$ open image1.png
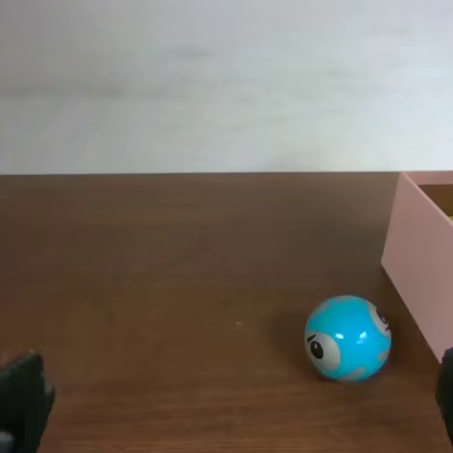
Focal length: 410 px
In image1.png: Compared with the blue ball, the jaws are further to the left in the image.
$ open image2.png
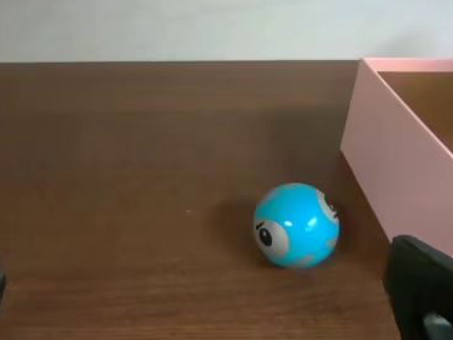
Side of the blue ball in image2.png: right.
